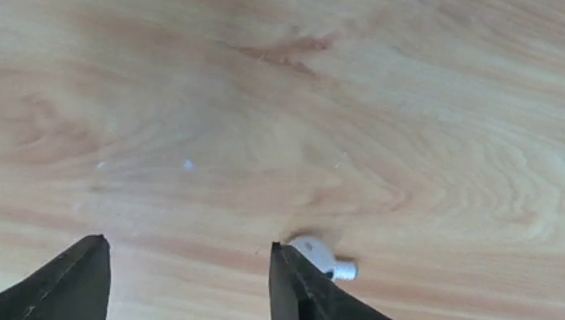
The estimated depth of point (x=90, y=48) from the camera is 137 mm.
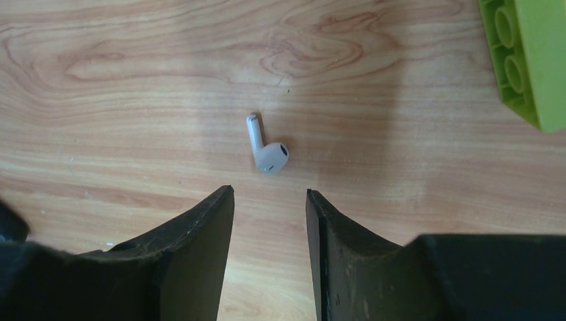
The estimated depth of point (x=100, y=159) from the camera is 199 mm.
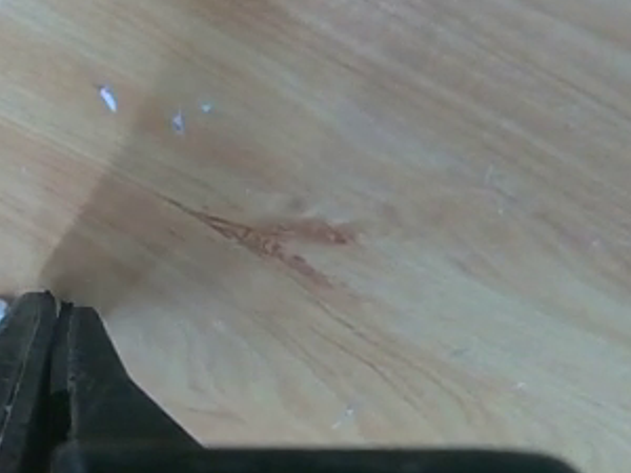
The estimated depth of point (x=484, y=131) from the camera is 139 mm.
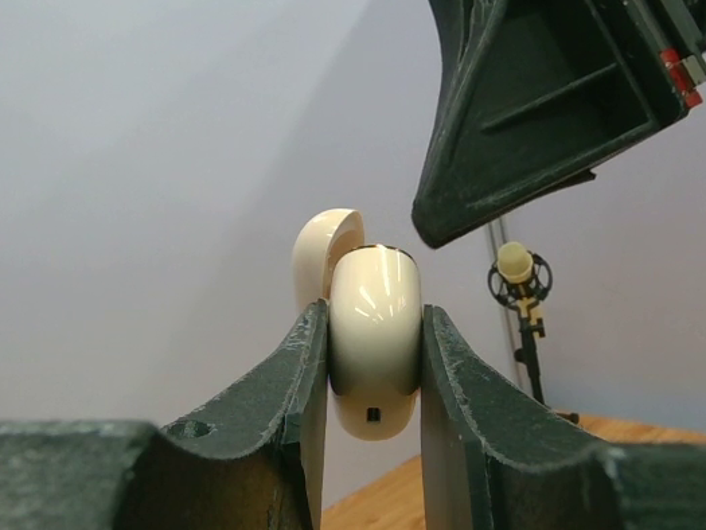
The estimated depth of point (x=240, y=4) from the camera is 799 mm.
